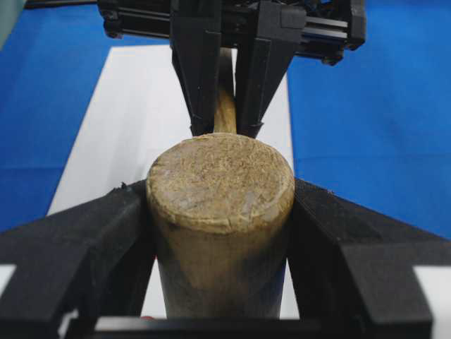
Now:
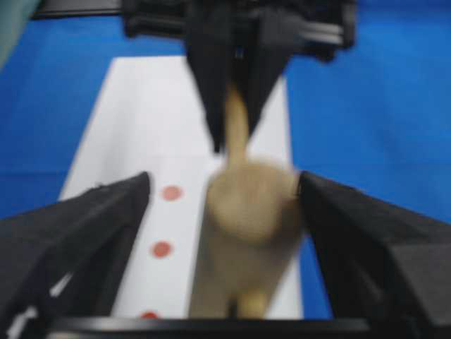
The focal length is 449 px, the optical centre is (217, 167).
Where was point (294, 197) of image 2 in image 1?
moved
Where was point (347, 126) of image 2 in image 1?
[355, 118]
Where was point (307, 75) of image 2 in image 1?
[312, 64]
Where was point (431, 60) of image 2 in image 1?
[441, 48]
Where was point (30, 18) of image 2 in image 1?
[25, 7]
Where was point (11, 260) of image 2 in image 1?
on the gripper
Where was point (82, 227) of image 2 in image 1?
on the gripper
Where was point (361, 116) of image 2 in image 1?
[369, 107]
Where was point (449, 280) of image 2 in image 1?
on the gripper
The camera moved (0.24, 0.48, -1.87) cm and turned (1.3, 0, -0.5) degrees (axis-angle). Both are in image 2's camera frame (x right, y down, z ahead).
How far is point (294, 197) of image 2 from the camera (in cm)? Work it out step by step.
Same point in image 1: it moved, so can't triangulate
Estimated depth ≈ 15.9 cm
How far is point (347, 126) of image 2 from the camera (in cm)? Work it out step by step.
Same point in image 1: (355, 118)
Lens distortion: small
Corrected for the turn = (355, 118) rotated by (-1.3, 0, 0.5) degrees = (355, 129)
Shift in x = 355 - 347 = 8 px, too small to triangulate
Estimated depth ≈ 47.6 cm
